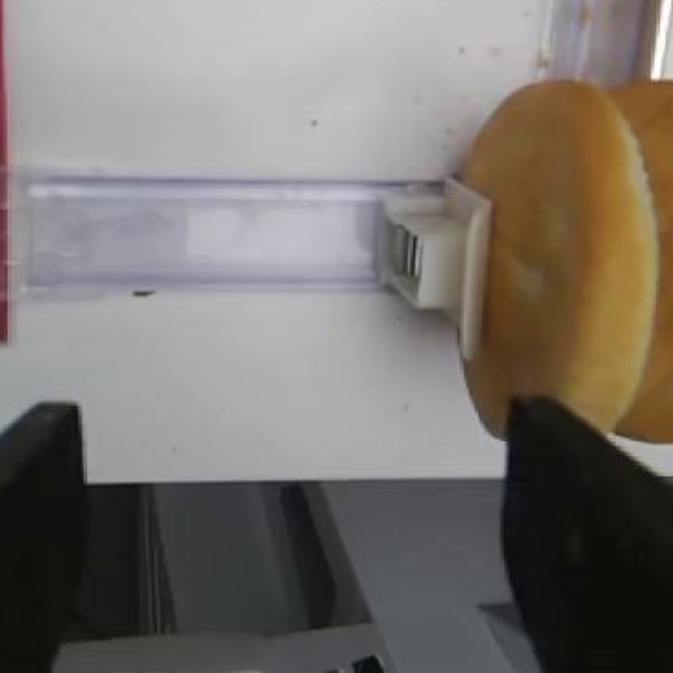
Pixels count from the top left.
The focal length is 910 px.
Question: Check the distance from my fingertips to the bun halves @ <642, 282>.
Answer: About 3.8 inches

